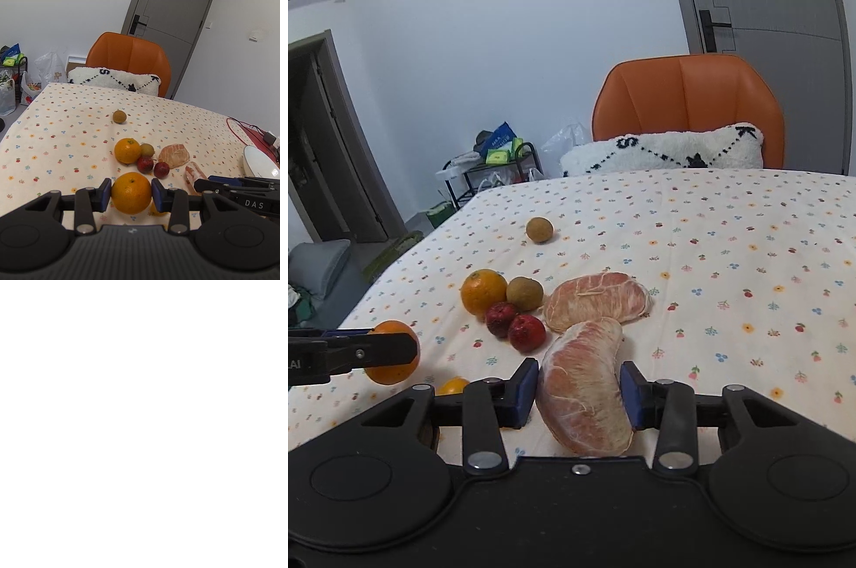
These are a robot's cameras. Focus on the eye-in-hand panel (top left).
- Estimate the real-world distance between the brown longan located at 147,149 and the flowered tablecloth located at 58,129. In centimetres, please.
- 15.4 cm
- Judging by the image, how wide do you think the lone longan located at 119,116 is in centimetres?
- 2.9 cm
- Estimate the real-world distance between the lone longan located at 119,116 and the white cushion located at 112,80. In centimetres, please.
- 45.5 cm
- I want the one farther from the camera, the brown longan located at 147,149 or the white cushion located at 112,80.
- the white cushion
